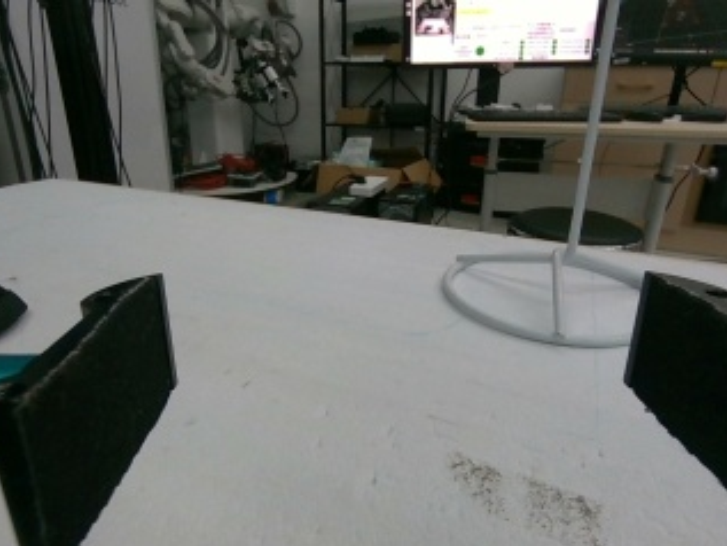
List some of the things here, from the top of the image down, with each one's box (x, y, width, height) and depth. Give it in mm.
1. computer monitor: [404, 0, 199, 67]; 1612 mm
2. cardboard box: [351, 44, 53, 18]; 2967 mm
3. black keyboard: [459, 108, 165, 14]; 1458 mm
4. cardboard box: [335, 108, 46, 18]; 3098 mm
5. cardboard box: [316, 147, 127, 48]; 2748 mm
6. black round stool: [509, 206, 135, 44]; 1202 mm

